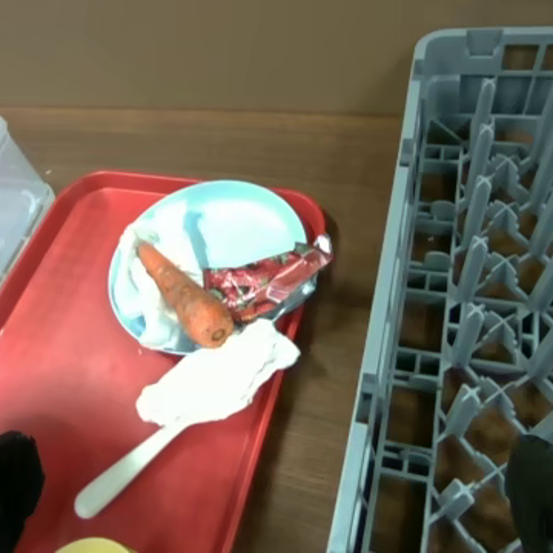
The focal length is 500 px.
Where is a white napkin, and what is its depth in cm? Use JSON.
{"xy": [205, 390], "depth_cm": 37.5}
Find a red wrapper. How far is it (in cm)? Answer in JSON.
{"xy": [266, 286], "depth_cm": 39.7}
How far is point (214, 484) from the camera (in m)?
0.363
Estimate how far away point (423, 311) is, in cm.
40.0
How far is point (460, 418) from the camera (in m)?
0.322
